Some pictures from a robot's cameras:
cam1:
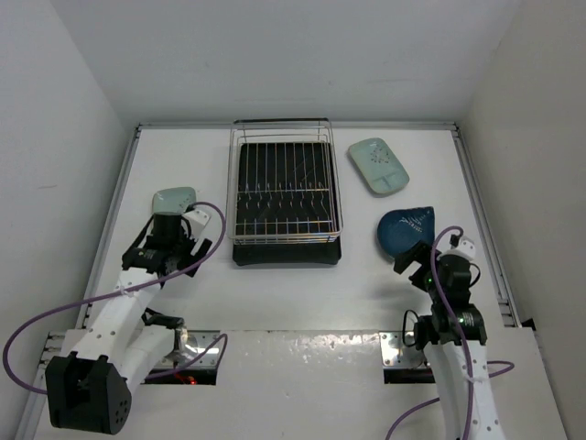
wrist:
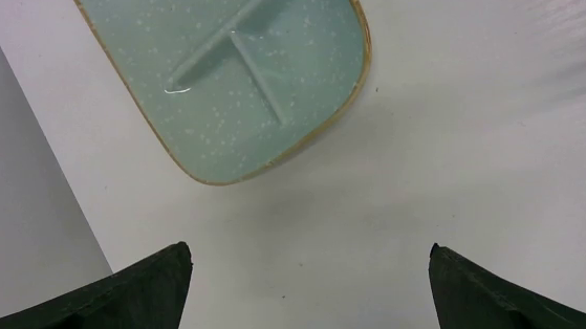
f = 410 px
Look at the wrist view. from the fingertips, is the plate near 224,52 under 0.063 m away No.
